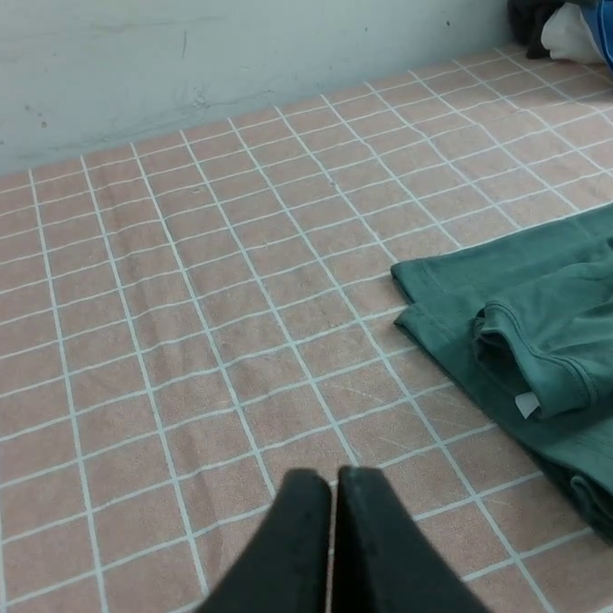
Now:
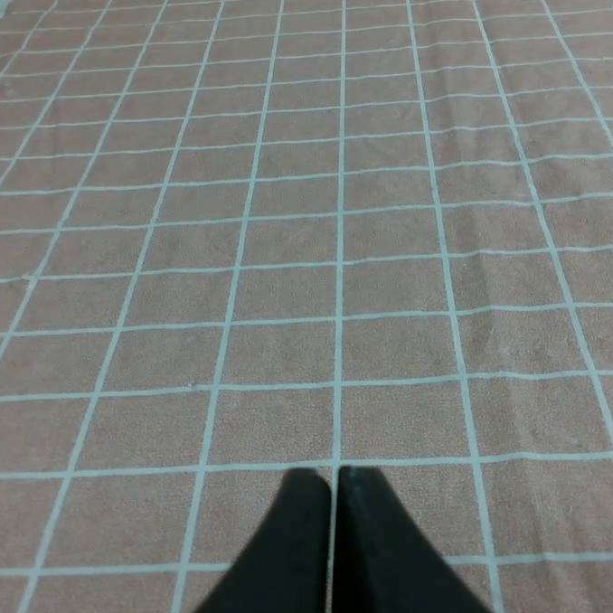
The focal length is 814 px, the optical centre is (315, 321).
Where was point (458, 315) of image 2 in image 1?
[195, 537]
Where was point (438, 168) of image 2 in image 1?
[155, 389]
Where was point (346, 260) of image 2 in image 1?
[94, 508]
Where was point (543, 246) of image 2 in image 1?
[249, 449]
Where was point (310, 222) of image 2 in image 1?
[55, 476]
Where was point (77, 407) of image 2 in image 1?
out of view
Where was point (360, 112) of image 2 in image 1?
[77, 342]
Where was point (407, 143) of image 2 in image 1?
[124, 368]
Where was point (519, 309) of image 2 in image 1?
[239, 518]
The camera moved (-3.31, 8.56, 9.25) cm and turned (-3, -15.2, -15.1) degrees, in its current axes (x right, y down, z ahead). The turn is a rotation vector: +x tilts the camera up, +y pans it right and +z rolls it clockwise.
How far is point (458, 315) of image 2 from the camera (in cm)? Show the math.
Same point in image 1: (195, 537)
Lens distortion: small
With the camera's turn undone = (195, 537) rotated by (3, 15.2, 15.1) degrees = (364, 480)
Disparity in y = 480 - 315 = 165 px
Pixels from centre = 480 - 321 = 159 px
Depth = (focal length * move down - pixels from centre * move ahead) / disparity = (814 * 8.56 - 159 * 9.25) / 165 = (6967.84 - 1470.75) / 165 = 5497.09 / 165 = 33.3 cm
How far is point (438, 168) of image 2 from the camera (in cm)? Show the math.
Same point in image 1: (155, 389)
Lens distortion: small
With the camera's turn undone = (155, 389) rotated by (3, 15.2, 15.1) degrees = (364, 331)
Disparity in y = 331 - 168 = 163 px
Pixels from centre = 331 - 321 = 10 px
Depth = (focal length * move down - pixels from centre * move ahead) / disparity = (814 * 8.56 - 10 * 9.25) / 163 = (6967.84 - 92.5) / 163 = 6875.34 / 163 = 42.2 cm
